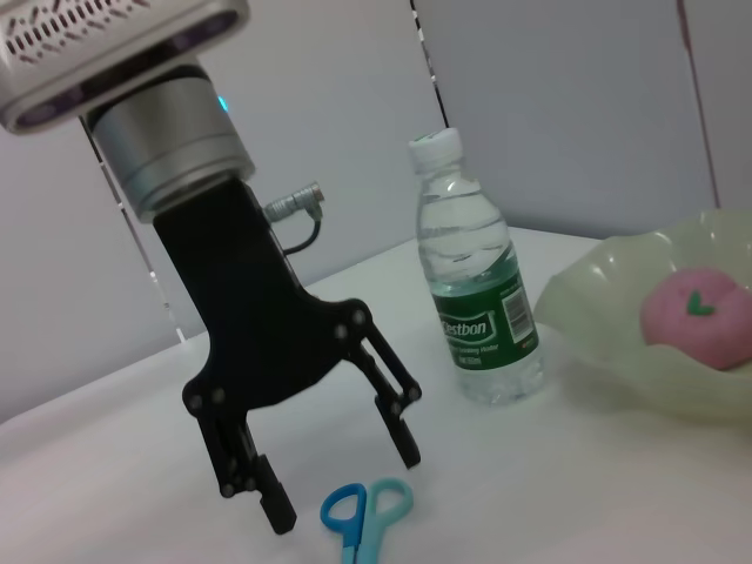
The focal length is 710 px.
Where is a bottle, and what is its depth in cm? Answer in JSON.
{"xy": [476, 288], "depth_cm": 43.6}
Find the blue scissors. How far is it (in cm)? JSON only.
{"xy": [361, 515], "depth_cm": 39.3}
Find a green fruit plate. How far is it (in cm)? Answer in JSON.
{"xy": [611, 319], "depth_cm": 48.2}
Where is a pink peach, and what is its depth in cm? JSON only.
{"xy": [699, 315], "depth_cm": 41.5}
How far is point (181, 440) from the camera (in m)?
0.57
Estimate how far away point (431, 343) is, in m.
0.59
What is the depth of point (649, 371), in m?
0.37
